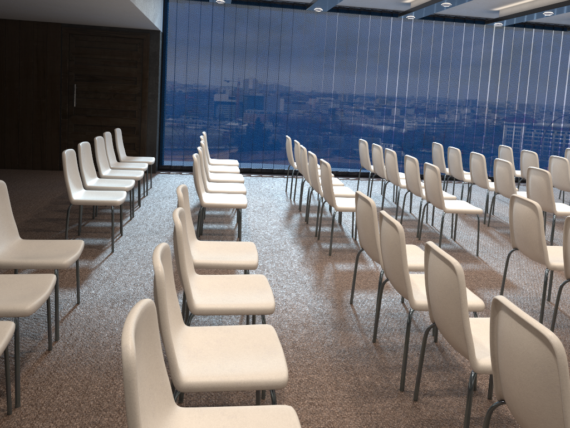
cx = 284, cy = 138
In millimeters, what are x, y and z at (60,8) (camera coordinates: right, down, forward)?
(-2931, -1694, 6367)

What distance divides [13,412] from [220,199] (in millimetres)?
2738

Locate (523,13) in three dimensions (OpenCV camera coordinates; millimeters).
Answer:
(3675, -1923, 7518)

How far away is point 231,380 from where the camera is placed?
6.03 ft

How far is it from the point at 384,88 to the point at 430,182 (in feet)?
14.3

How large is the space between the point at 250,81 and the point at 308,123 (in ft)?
4.36

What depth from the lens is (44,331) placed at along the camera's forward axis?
3012mm

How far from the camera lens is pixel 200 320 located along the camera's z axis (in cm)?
328

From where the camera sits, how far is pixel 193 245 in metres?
3.34

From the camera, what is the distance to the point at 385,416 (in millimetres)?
2404

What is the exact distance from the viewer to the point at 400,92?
30.2 feet

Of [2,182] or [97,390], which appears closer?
[97,390]

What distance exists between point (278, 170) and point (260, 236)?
12.6 ft

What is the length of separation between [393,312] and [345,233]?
1.96 m

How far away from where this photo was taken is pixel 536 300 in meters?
3.94

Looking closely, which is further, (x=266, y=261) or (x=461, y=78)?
(x=461, y=78)

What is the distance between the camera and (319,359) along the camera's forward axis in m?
2.88

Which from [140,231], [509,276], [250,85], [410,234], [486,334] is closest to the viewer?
[486,334]

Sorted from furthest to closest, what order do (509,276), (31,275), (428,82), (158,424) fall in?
(428,82), (509,276), (31,275), (158,424)

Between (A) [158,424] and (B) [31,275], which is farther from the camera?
(B) [31,275]

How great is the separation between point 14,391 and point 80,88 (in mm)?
6500

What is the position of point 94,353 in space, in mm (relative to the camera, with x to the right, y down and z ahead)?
(-1096, 1235, 2804)

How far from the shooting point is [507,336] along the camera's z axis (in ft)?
5.35
